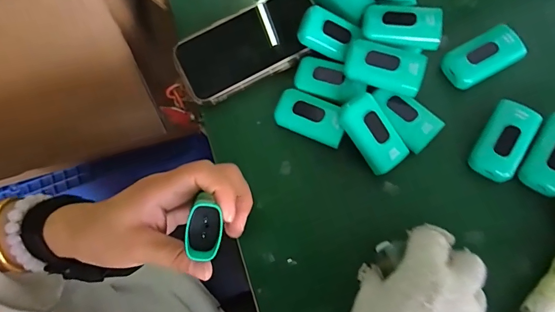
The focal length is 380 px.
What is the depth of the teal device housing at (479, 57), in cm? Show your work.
Edge pixels: (446, 77), (519, 37)
True size ~ 7.7 cm
Apparent size = sqrt((519 - 446)**2 + (77 - 37)**2) = 83 px
Depth = focal length * true size / apparent size = 380 * 7.7 / 83 = 35.3 cm
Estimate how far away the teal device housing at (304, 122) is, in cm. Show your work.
Edge pixels: (277, 104), (344, 131)
True size ~ 6.6 cm
Apparent size = sqrt((344 - 277)**2 + (131 - 104)**2) = 72 px
Depth = focal length * true size / apparent size = 380 * 6.6 / 72 = 34.8 cm
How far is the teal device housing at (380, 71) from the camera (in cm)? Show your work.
Edge pixels: (345, 56), (424, 76)
True size ~ 7.2 cm
Apparent size = sqrt((424 - 345)**2 + (76 - 56)**2) = 81 px
Depth = focal length * true size / apparent size = 380 * 7.2 / 81 = 33.8 cm
